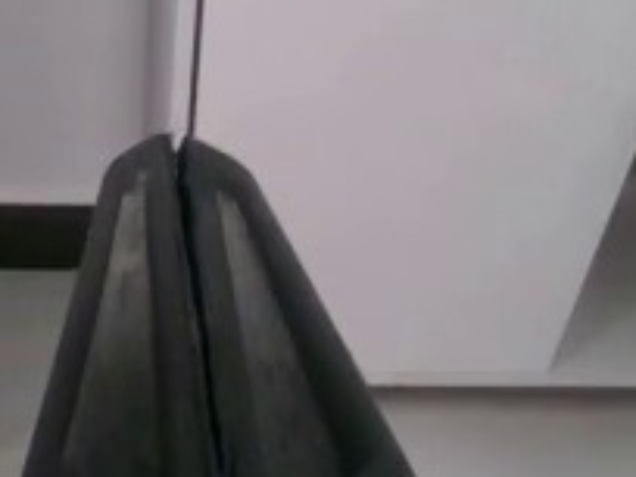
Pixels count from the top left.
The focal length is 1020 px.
<question>From the camera's point of view, is the spot at column 503, row 422 more than 1000 millimeters away? (Y/N)</question>
<answer>N</answer>
<question>Going by depth from the camera, is the spot at column 400, row 310 the nearer one relative to the spot at column 515, row 419? (Y/N)</question>
<answer>Y</answer>
<question>Which is closer to where the photo was taken from, the spot at column 497, row 95 or the spot at column 568, row 344? Answer in a sentence.</question>
<answer>Of the two, the spot at column 497, row 95 and the spot at column 568, row 344, the one nearest the camera is the spot at column 497, row 95.</answer>
<question>Estimate the true distance between the spot at column 515, row 419 and the spot at column 503, row 422. Use millimeters. Answer in a sentence.</question>
<answer>Measured in 3D, the distance from the spot at column 515, row 419 to the spot at column 503, row 422 is 11 millimeters.</answer>
<question>Camera distance of the spot at column 279, row 54 in millimeters? Answer in a sentence.</question>
<answer>Seen from the camera, the spot at column 279, row 54 lies at a depth of 505 millimeters.</answer>
